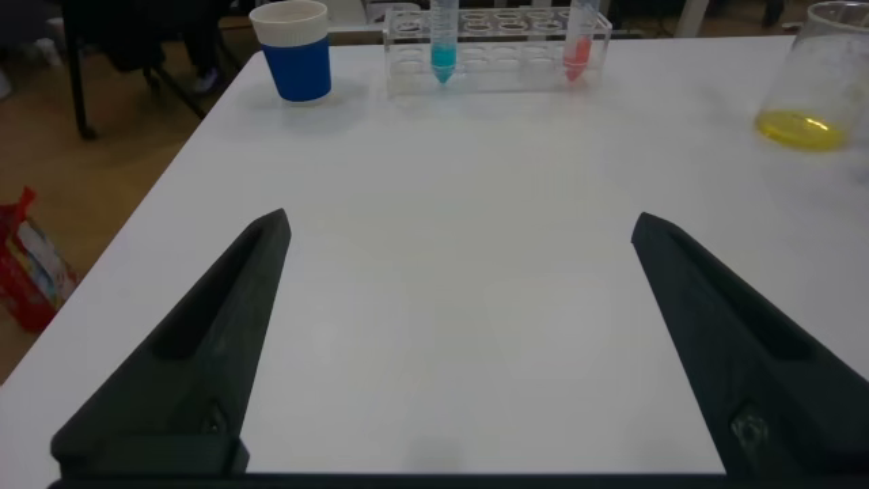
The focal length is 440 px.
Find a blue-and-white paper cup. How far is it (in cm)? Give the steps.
Location: (296, 82)
Endpoints: (265, 53), (328, 50)
Size in the image = √((328 − 265)² + (53 − 50)²) = 63 px
Physical size ≈ 6.3 cm
Distance = focal length × physical size ÷ size in the image = 440 × 6.3 ÷ 63 = 44.0 cm
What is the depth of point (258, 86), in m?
0.526
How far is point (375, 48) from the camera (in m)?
0.602
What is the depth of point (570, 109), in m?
0.470
